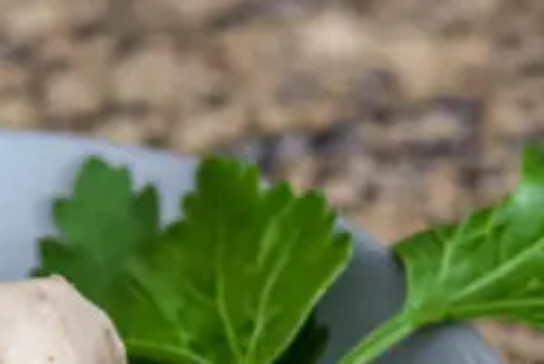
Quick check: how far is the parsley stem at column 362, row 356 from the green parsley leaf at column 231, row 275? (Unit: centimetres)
Around 2.8 centimetres, point to point.
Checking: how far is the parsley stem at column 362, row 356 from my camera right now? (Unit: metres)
Roughly 0.562 metres from the viewpoint.
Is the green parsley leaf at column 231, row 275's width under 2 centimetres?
no
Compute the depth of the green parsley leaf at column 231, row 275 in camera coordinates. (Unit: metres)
The depth is 0.580 metres.
